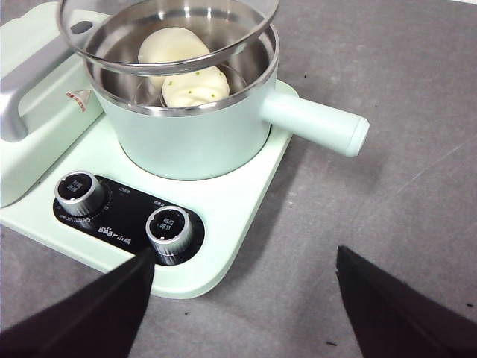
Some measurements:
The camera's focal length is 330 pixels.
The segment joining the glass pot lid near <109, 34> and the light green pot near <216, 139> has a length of 13.8 centimeters.
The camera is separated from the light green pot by 26.3 centimeters.
